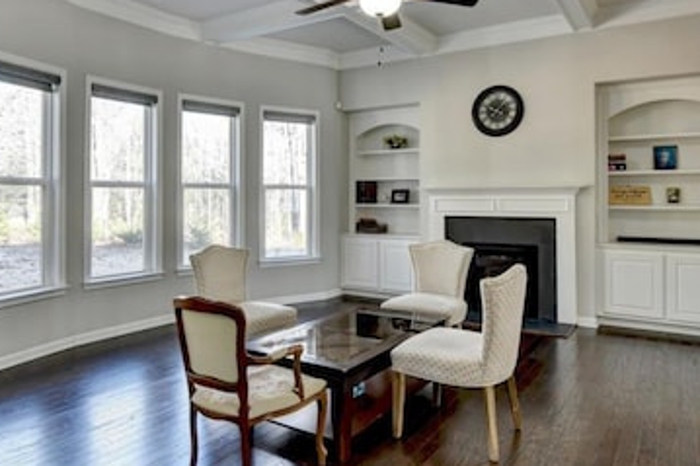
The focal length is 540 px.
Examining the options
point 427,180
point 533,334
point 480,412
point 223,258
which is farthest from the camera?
point 427,180

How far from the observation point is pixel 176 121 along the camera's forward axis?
547 cm

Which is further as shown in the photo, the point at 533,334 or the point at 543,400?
the point at 533,334

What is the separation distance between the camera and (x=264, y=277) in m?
6.38

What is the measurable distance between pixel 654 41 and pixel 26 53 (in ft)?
18.0

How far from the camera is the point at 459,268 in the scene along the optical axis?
467 cm

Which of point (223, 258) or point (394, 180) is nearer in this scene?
point (223, 258)

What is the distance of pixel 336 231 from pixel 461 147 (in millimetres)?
1953

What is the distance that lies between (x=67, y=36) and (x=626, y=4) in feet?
16.8

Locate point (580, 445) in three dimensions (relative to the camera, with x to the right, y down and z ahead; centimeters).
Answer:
(123, 113, 303)

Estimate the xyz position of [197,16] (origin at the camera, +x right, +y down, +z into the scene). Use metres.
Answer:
(-1.55, -2.21, 5.35)

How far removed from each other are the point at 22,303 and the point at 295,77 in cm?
381

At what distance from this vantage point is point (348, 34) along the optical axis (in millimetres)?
5927

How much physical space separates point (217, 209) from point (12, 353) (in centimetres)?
241

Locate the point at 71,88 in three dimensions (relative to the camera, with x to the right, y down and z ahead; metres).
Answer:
(-2.40, -1.25, 4.57)

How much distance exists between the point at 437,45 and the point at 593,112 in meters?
1.87

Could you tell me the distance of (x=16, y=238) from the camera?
172 inches

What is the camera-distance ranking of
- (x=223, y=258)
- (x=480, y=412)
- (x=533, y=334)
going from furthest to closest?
(x=533, y=334), (x=223, y=258), (x=480, y=412)

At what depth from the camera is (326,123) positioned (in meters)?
6.83

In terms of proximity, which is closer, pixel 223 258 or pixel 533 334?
pixel 223 258

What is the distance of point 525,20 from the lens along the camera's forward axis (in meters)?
5.48

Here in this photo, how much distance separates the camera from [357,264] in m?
7.04

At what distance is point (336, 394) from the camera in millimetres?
2929
